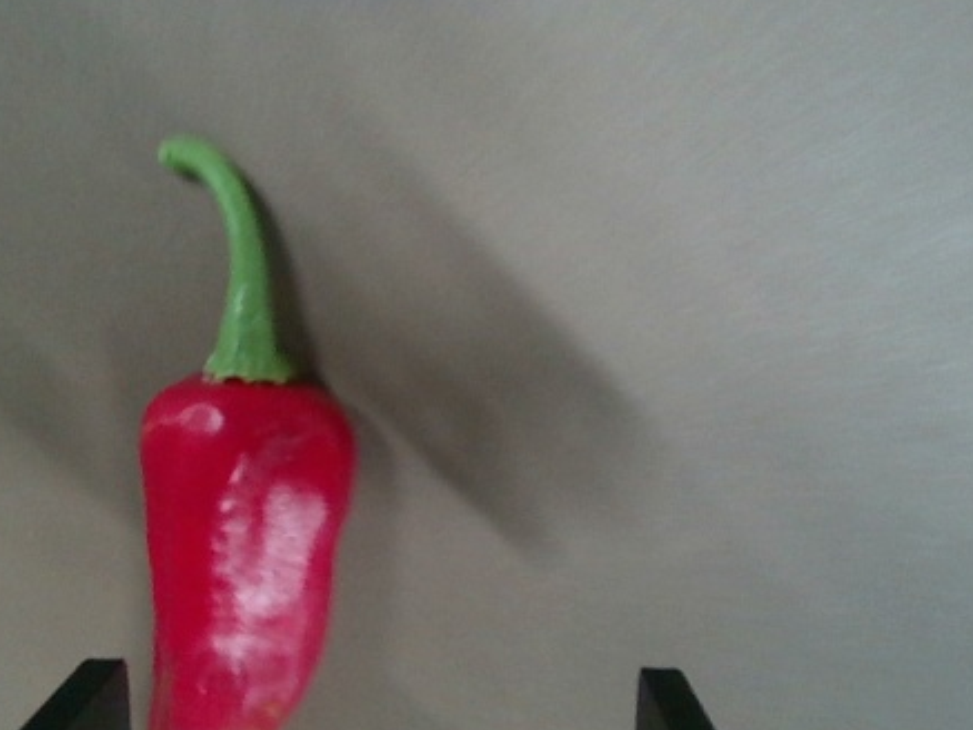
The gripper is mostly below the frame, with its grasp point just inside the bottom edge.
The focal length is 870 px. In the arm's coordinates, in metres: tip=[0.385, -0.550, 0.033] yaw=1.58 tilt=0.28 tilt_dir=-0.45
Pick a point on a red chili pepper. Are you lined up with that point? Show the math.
Red chili pepper: at (243, 581)
Where the gripper would land: (414, 605)
Error right in the image ≈ -0.027 m
Error up in the image ≈ 0.025 m
Image right, in the arm's axes = (cos(yaw), sin(yaw)) = (cos(1.58), sin(1.58)) = (-0.009, 1.000)
Image up, in the arm's axes = (-sin(yaw), cos(yaw)) = (-1.000, -0.009)
Move = error right · image right + error up · image up = -0.027 · (-0.009, 1.000) + 0.025 · (-1.000, -0.009) = (-0.025, -0.027) m
New position = tip + move = (0.385, -0.550) + (-0.025, -0.027) = (0.360, -0.577) m
Distance to move = √((-0.025)² + (-0.027)²) = 0.037 m
Lined up (within 0.02 m)? 0.037 ≥ 0.02, so no
